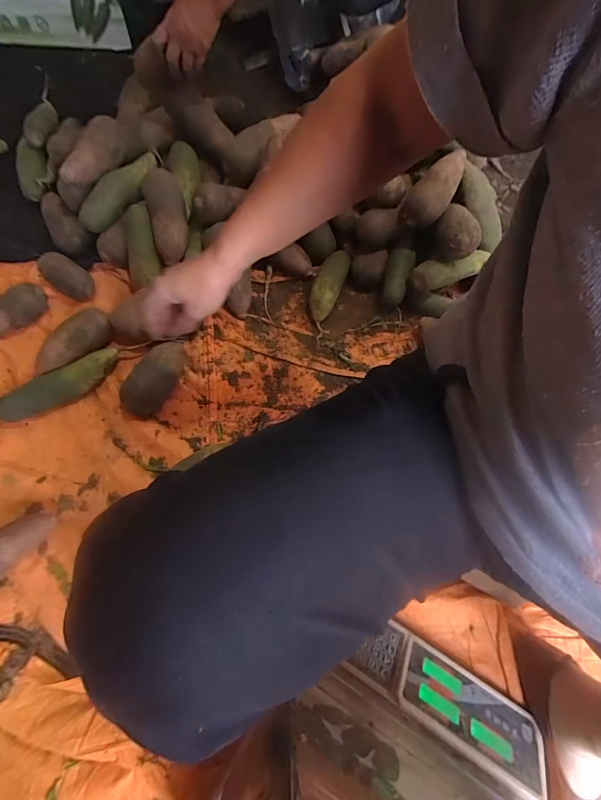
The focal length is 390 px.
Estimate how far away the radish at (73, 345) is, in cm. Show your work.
Opposite edges: (36, 357), (110, 322)
True size ≈ 14.3 cm
Size in the image = √((110 − 36)² + (357 − 322)²) = 82 px
Distance from the camera = focal length × true size ÷ size in the image = 390 × 14.3 ÷ 82 = 68.0 cm
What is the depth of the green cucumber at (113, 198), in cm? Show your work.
Opposite edges: (83, 224), (155, 154)
True size ≈ 19.0 cm
Size in the image = √((155 − 83)² + (224 − 154)²) = 100 px
Distance from the camera = focal length × true size ÷ size in the image = 390 × 19.0 ÷ 100 = 74.1 cm
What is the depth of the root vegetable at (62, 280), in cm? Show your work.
Opposite edges: (38, 258), (93, 296)
True size ≈ 12.8 cm
Size in the image = √((93 − 38)² + (296 − 258)²) = 67 px
Distance from the camera = focal length × true size ÷ size in the image = 390 × 12.8 ÷ 67 = 74.5 cm
